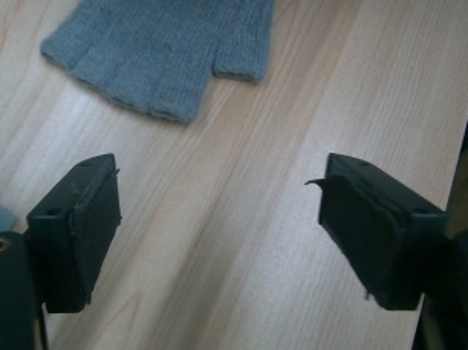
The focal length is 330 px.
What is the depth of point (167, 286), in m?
0.152
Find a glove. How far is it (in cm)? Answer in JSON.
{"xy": [141, 48], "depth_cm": 18.1}
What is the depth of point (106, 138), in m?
0.170
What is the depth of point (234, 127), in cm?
17.7
